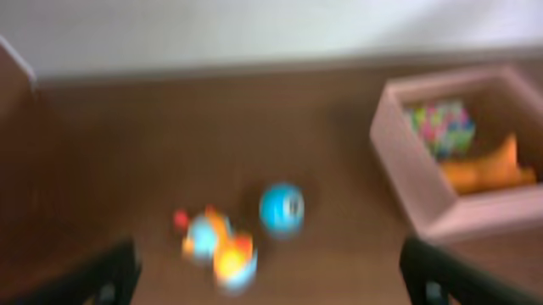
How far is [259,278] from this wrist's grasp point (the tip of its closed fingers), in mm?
271

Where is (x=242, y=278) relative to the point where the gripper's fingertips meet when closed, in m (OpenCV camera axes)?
(-0.033, 0.111, 0.220)

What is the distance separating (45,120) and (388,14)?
708 mm

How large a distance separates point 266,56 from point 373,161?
0.33 m

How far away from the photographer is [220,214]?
15.56 inches

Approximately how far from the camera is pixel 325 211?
0.39 metres

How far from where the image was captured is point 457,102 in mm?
420

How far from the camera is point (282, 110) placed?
0.52 meters

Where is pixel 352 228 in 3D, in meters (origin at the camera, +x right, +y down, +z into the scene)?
(0.108, 0.102, 0.371)

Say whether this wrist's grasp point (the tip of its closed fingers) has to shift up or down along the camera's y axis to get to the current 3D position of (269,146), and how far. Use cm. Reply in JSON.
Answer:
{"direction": "up", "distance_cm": 4.5}

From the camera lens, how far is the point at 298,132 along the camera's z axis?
1.585ft

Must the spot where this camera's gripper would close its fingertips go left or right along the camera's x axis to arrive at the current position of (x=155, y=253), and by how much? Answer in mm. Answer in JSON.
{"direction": "left", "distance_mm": 154}

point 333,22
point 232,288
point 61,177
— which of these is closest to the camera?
point 232,288

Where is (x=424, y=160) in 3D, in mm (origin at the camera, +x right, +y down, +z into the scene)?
(178, 9, 320)

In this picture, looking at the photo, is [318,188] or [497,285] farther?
[318,188]

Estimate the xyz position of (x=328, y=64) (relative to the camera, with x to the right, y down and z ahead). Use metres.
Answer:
(0.124, -0.193, 0.602)

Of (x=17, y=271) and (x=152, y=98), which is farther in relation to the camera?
(x=152, y=98)

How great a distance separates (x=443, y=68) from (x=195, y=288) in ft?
2.01

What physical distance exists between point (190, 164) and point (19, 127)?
37.7 centimetres

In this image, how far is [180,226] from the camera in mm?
386

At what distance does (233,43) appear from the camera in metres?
0.57

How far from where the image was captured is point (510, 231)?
0.35 m

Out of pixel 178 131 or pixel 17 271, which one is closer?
pixel 17 271

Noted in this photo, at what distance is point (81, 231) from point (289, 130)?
13.95 inches

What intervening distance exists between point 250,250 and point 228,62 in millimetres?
429

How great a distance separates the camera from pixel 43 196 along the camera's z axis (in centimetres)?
43.1

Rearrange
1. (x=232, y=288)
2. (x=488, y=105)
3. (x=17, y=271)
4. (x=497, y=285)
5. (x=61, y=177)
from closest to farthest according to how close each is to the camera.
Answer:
(x=497, y=285) → (x=232, y=288) → (x=17, y=271) → (x=488, y=105) → (x=61, y=177)
